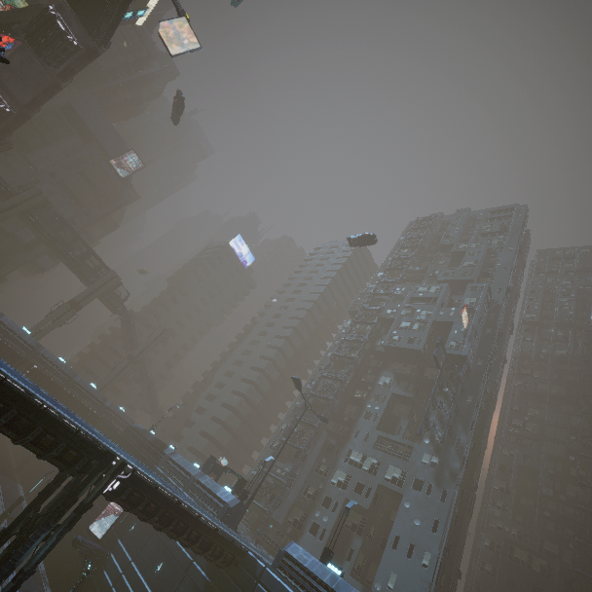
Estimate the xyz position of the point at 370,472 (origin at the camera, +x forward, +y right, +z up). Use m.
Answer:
(37.14, 9.00, -21.28)

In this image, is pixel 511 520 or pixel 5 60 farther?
pixel 511 520

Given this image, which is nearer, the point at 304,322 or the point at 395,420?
the point at 395,420

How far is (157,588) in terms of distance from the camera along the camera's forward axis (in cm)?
2367

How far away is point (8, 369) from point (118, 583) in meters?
22.7

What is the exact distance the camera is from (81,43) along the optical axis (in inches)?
1376

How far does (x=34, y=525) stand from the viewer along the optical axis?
15.2m

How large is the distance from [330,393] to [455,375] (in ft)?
57.1

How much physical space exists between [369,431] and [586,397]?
140 ft

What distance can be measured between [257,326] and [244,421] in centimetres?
2309

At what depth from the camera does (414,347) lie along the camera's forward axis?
45043 mm

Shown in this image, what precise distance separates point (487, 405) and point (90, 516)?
49.7 metres

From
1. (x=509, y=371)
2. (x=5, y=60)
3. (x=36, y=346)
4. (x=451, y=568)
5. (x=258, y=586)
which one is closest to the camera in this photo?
(x=5, y=60)

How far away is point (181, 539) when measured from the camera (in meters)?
19.3

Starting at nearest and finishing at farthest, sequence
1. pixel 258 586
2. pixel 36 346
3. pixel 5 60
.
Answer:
pixel 5 60
pixel 258 586
pixel 36 346

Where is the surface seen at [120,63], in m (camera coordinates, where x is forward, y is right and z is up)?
(79.03, -43.93, 58.07)

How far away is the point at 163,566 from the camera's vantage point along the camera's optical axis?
24.8 metres

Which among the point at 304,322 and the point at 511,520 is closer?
the point at 511,520

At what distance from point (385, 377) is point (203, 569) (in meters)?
32.6

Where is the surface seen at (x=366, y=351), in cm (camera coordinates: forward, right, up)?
(5094, 1165, -910)

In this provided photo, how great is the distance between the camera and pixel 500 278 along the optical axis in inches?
2042

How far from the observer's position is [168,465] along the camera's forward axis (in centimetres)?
3344

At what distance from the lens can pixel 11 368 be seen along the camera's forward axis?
15663 mm
